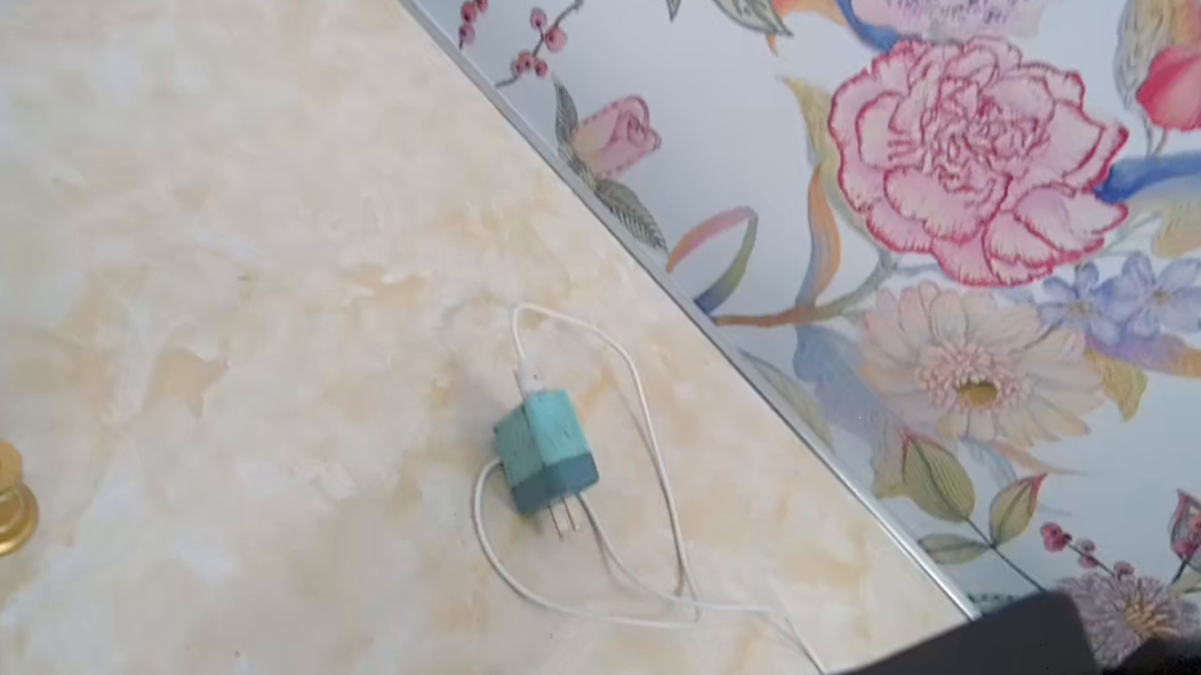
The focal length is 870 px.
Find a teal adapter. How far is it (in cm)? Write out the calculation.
Location: (544, 446)
Edge pixels: (523, 400), (561, 500)
Apparent span = √((561 − 523)² + (500 − 400)²) = 107 px
Real span ≈ 4.7 cm
Distance = focal length × real span / apparent span = 870 × 4.7 / 107 = 38.2 cm
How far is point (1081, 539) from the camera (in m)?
0.558
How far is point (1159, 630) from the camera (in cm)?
55.7
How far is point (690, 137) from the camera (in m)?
0.590
